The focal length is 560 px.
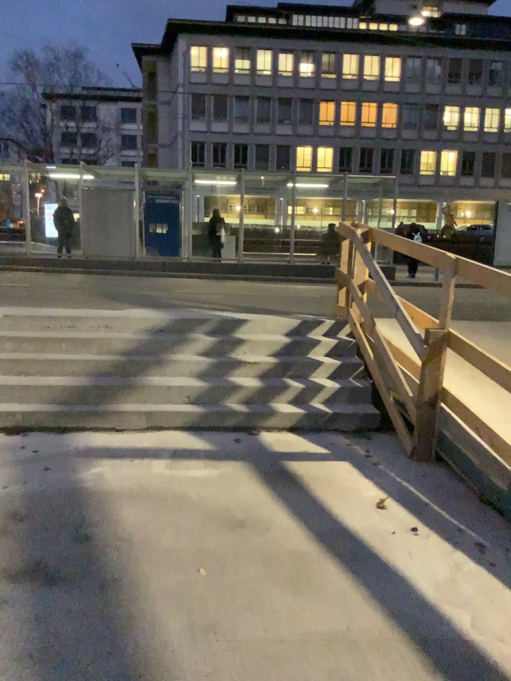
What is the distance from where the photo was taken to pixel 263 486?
3695 mm

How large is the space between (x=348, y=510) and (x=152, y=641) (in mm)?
1570

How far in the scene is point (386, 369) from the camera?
16.0 ft

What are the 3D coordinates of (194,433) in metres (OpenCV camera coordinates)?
(-0.50, 0.84, 4.72)

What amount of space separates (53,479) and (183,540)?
3.98 ft

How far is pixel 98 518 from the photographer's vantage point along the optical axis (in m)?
3.14

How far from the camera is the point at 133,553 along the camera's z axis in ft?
9.15

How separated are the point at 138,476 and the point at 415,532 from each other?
181 cm

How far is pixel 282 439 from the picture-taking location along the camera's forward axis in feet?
15.4

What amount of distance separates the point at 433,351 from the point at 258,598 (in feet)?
7.42

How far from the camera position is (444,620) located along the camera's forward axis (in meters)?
2.34

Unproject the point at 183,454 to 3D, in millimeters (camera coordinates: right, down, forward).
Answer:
(-532, 916, 4234)

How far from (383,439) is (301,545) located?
200 centimetres

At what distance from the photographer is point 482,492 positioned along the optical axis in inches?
141

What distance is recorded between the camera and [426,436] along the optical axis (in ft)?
13.7

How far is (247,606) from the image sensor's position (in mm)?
2391

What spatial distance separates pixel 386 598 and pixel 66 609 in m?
1.37

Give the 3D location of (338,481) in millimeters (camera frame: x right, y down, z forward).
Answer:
(569, 1011, 3834)
